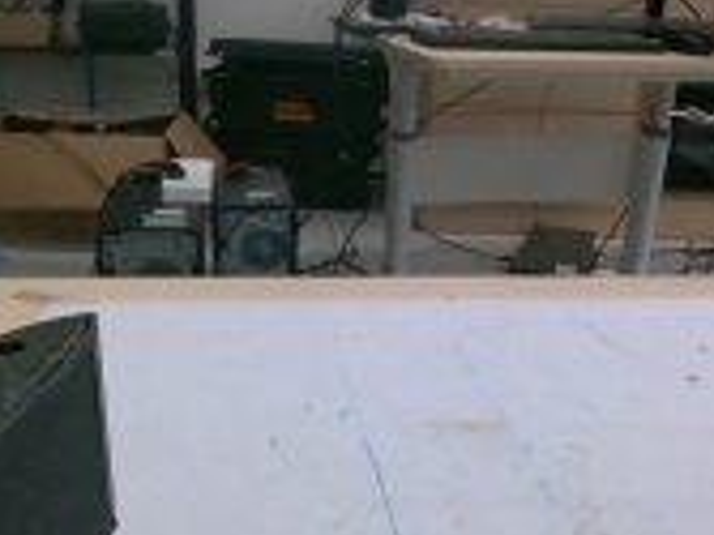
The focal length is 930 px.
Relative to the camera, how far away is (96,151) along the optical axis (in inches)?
98.55

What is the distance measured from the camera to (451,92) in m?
2.58

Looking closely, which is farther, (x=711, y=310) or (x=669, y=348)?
(x=711, y=310)

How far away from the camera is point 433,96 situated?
2.59 m

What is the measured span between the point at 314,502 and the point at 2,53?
114.33 inches

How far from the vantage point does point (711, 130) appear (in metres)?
2.81

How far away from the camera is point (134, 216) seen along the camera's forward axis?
1.57 m

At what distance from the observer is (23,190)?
252.9 centimetres

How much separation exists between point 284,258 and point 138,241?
1.116 ft

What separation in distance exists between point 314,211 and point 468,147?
966 mm

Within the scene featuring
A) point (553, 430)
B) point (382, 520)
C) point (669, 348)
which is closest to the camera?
point (382, 520)

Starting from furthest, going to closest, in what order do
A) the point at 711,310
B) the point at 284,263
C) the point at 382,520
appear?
the point at 284,263 > the point at 711,310 > the point at 382,520

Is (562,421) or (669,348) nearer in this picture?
(562,421)

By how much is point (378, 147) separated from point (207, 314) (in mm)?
2363

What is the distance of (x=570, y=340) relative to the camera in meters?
0.45

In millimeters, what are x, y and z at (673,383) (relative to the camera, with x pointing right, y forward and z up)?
(140, 407, -51)

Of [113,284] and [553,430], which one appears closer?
[553,430]

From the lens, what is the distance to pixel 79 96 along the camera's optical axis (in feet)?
10.20

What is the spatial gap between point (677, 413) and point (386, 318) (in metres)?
0.15

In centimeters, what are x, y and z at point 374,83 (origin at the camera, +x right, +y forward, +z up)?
(4.9, 273.0, 52.8)

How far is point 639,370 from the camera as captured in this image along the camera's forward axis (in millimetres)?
419

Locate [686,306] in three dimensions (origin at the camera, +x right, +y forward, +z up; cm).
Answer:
(17.8, 50.1, -2.1)

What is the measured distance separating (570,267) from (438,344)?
199.9 centimetres
